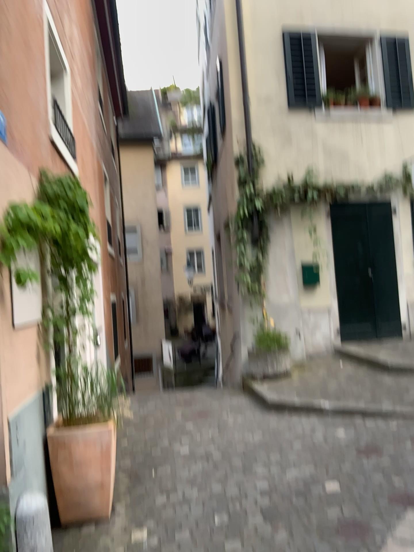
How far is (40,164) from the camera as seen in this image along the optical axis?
343cm

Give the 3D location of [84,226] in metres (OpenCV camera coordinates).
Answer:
(-0.90, -0.35, 3.38)

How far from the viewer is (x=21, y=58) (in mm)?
3219

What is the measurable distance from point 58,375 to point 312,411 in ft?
8.60

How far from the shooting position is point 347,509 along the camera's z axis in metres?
2.69

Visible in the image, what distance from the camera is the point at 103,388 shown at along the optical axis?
314cm

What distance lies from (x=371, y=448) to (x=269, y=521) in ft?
3.95

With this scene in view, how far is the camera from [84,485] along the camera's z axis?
9.87 ft

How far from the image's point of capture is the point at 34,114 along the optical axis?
3.39 m

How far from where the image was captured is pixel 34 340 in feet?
9.14

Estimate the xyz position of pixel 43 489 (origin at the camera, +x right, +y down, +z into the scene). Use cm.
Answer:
(-99, 129, 278)

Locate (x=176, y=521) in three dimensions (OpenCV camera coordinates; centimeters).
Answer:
(-19, 151, 282)

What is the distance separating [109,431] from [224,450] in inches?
48.0

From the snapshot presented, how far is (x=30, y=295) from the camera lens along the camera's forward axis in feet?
8.84

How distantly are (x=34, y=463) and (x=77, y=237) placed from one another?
1.49m

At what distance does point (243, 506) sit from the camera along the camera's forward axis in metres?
2.88

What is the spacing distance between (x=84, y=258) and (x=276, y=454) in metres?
2.11
